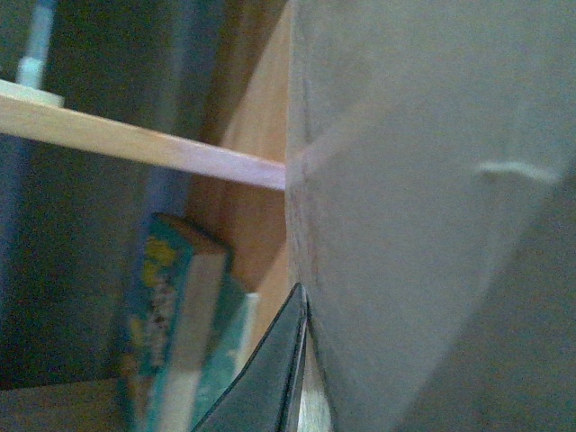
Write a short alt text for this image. Books leaning in a wooden shelf, partly hidden by a grey surface.
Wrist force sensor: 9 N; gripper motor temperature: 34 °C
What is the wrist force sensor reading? The wrist force sensor reads 9 N.
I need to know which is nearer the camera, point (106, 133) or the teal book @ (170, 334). point (106, 133)
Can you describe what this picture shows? A blurry close-up shows a wooden shelf unit with books leaning inside on the left, a large grey surface on the right, and a dark pointed object at the bottom.
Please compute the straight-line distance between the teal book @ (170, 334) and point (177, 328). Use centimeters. 1.4 centimeters
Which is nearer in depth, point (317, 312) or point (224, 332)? point (317, 312)
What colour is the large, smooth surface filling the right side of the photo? Grey
